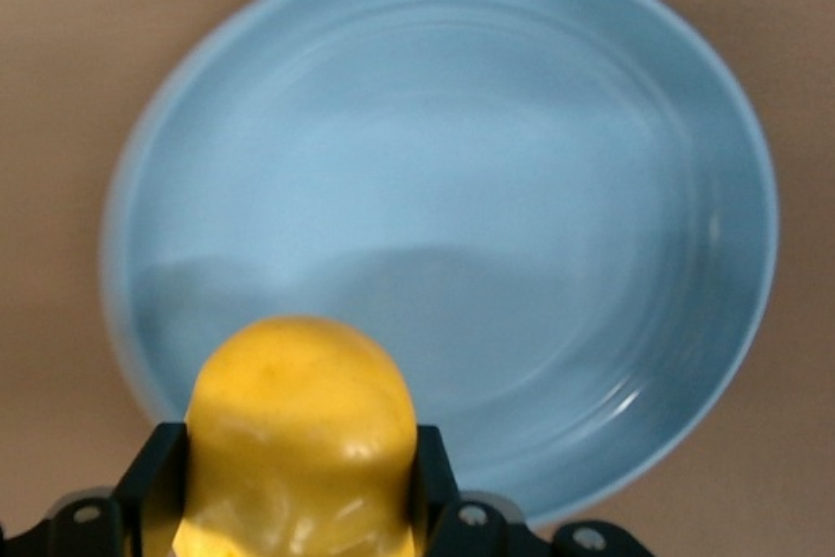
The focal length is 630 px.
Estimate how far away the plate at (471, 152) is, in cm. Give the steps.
Real span ≈ 19.0 cm
Edge pixels: (138, 127), (766, 299)
Span in the image = √((766 − 138)² + (299 − 127)²) = 651 px
Depth = focal length × real span / span in the image = 630 × 19.0 / 651 = 18.4 cm
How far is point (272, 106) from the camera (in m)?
0.184
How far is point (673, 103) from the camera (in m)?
0.178
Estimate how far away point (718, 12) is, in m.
0.183
